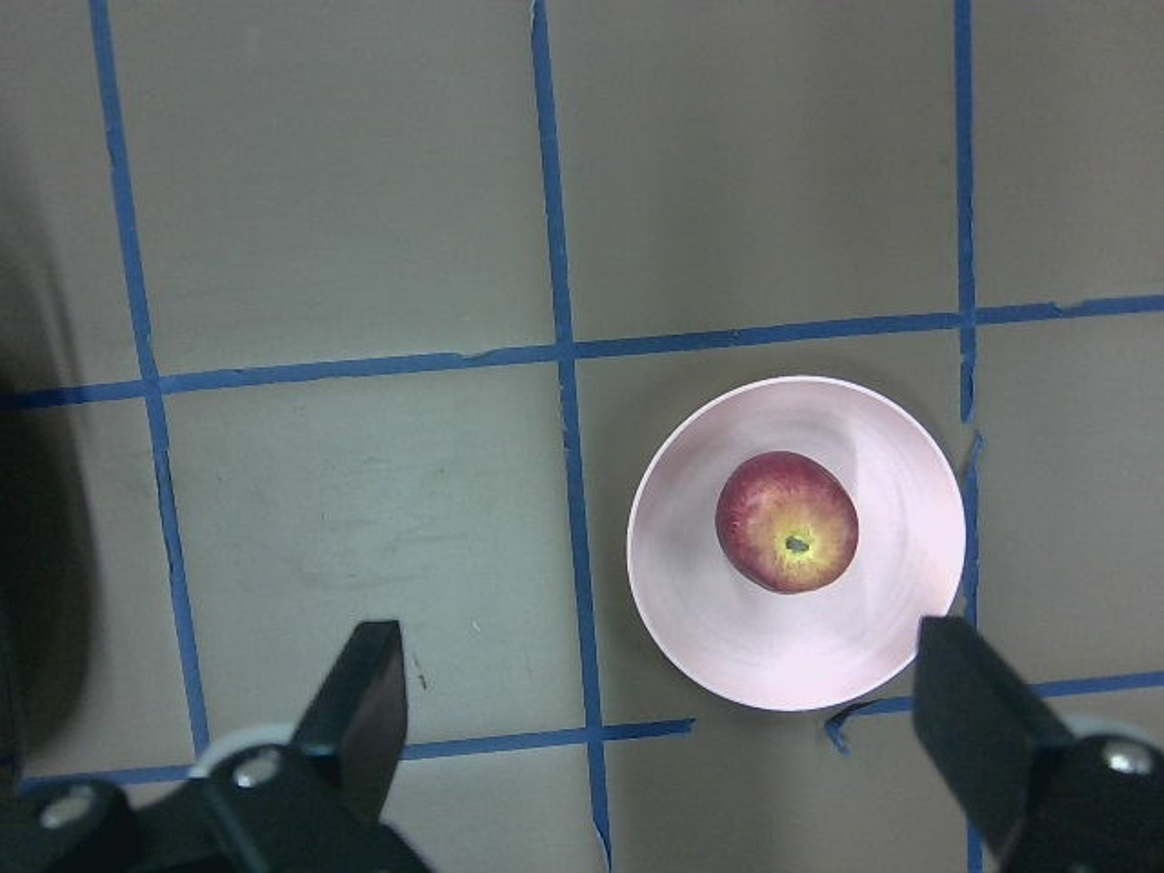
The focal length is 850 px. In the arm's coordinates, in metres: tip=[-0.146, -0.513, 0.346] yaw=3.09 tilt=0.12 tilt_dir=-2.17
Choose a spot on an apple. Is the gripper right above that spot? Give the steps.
Apple: at (786, 517)
Where the gripper would land: (593, 439)
Error right in the picture: about 0.096 m
Error up in the picture: about -0.034 m
Picture right, in the arm's axes = (cos(yaw), sin(yaw)) = (cos(3.09), sin(3.09)) = (-0.999, 0.052)
Picture up, in the arm's axes = (-sin(yaw), cos(yaw)) = (-0.052, -0.999)
Move = error right * picture right + error up * picture up = 0.096 * (-0.999, 0.052) + (-0.034) * (-0.052, -0.999) = (-0.094, 0.039) m
Goal = tip + move = (-0.146, -0.513) + (-0.094, 0.039) = (-0.240, -0.474) m
Distance to move = sqrt((-0.094)^2 + 0.039^2) = 0.102 m
Lined up (within 0.02 m)? 0.102 >= 0.02, so no
